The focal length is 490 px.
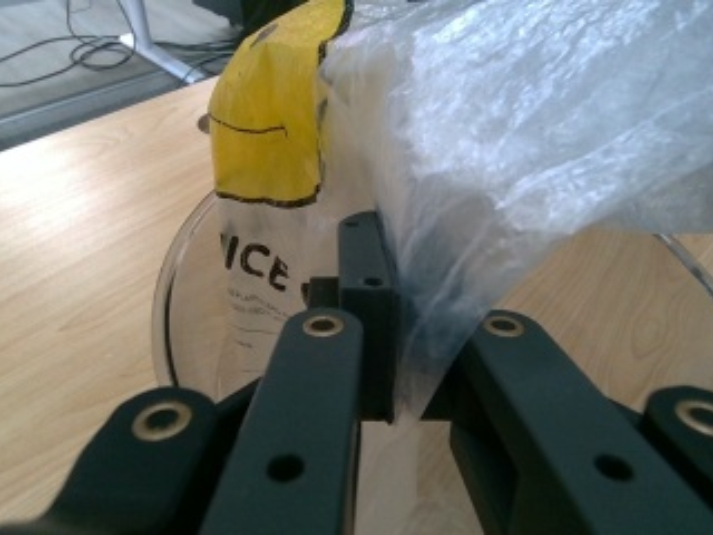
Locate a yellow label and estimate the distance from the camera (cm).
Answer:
[275,105], 13.0 cm

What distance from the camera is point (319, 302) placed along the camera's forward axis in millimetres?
96

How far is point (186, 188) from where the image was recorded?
1.316ft

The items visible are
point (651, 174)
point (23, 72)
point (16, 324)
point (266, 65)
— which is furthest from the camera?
point (23, 72)

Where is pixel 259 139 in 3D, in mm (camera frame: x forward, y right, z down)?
(137, -27, -36)

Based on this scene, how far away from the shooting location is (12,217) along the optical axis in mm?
359

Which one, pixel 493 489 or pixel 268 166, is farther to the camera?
pixel 268 166

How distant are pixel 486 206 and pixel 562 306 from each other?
294 mm

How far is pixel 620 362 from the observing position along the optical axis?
0.320m

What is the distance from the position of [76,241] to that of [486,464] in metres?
0.356

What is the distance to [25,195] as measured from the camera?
0.377 m

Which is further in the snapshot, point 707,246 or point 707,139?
point 707,246

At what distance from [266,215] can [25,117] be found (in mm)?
1761

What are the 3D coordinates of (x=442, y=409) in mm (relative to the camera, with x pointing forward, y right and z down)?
(88, 16, 26)

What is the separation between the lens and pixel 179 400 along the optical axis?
63 mm

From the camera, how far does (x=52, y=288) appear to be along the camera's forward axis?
0.317 m

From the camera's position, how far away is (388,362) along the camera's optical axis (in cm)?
8.7

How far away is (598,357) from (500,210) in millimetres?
281
